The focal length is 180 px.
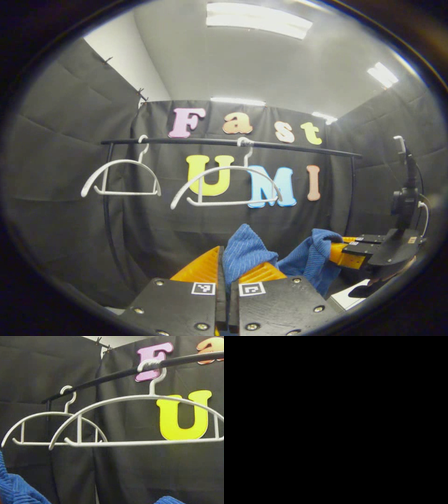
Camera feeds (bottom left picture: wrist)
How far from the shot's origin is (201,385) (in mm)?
828

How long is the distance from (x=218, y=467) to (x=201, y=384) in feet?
1.648

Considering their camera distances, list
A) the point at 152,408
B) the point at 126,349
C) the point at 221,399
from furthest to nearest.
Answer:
the point at 126,349 → the point at 152,408 → the point at 221,399

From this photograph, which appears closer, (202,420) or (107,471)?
(202,420)

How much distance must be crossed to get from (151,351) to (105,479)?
0.989 metres

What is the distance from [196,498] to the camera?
65.7 centimetres

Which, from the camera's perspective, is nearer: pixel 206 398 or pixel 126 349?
pixel 206 398

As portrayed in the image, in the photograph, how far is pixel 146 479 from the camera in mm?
849

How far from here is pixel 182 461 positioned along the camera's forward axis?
0.745 meters

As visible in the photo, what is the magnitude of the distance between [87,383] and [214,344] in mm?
861

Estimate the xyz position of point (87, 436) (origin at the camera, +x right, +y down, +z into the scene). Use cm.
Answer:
(-16.3, 11.1, 112.9)

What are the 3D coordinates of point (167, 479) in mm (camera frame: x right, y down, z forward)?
(253, 323, 771)

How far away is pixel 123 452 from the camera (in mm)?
982

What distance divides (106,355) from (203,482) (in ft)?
4.220

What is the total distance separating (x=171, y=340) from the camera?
106.7 centimetres

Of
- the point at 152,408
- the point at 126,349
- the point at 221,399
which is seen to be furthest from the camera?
the point at 126,349

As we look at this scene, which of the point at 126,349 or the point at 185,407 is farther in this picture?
the point at 126,349

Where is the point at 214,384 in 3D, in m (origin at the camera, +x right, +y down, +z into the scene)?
(0.501, -0.223, 0.779)

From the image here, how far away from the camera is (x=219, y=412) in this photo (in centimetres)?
71.3

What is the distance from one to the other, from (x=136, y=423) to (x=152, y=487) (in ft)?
1.370

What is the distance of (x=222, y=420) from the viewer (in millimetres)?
305

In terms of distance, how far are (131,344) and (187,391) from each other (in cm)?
70.4

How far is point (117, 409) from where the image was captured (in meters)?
1.136
